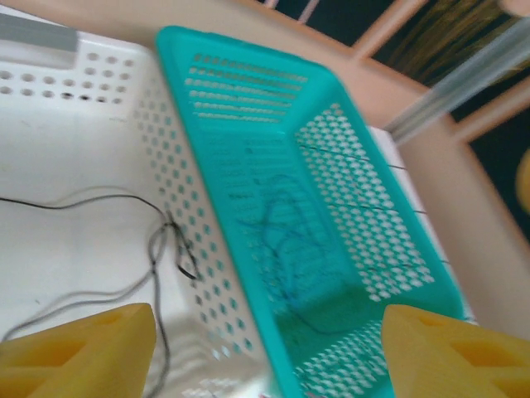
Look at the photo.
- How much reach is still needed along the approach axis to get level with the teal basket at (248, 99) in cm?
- approx. 34.8cm
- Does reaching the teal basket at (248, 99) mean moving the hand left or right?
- left
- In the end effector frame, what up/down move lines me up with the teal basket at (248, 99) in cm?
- up 0.4cm
